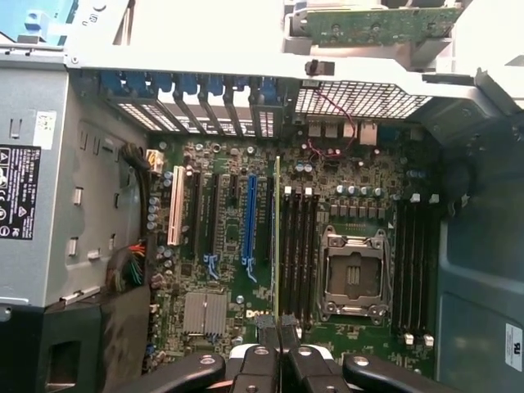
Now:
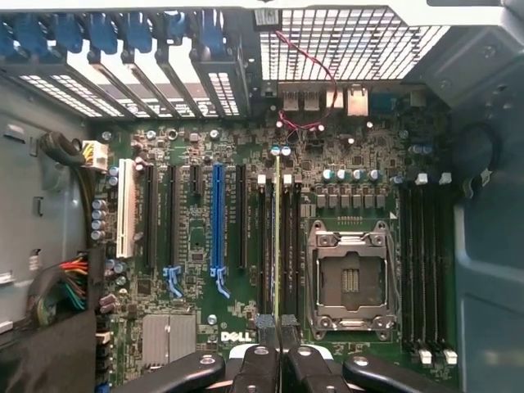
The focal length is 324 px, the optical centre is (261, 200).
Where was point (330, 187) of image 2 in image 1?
[341, 199]
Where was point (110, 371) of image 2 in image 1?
[155, 335]
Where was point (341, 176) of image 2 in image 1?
[351, 191]
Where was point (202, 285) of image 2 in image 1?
[233, 271]
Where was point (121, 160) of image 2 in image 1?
[175, 167]
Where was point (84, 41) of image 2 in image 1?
[172, 83]
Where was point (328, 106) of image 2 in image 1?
[345, 136]
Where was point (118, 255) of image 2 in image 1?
[169, 243]
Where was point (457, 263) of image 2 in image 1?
[439, 266]
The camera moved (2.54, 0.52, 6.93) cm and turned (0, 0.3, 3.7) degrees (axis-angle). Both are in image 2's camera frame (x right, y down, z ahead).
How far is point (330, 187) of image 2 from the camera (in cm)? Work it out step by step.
In image 1: (341, 199)
Lens distortion: small
With the camera's turn undone = (341, 199) rotated by (0, -0.3, -3.7) degrees = (339, 194)
Parallax in x = 339 − 330 = 9 px, too small to triangulate
Depth ≈ 28.6 cm
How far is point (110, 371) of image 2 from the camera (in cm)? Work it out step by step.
In image 1: (155, 335)
Lens distortion: small
With the camera's turn undone = (155, 335) rotated by (0, -0.3, -3.7) degrees = (162, 342)
Parallax in x = 162 − 110 = 52 px
Pixels from centre = 162 − 261 = -99 px
Depth = (focal length × move right − pixels from centre × move ahead) / parallax = (324 × 2.54 − (-99) × 6.93) / 52 = (822.96 − (-686.07)) / 52 = 1509.03 / 52 = 29.0 cm
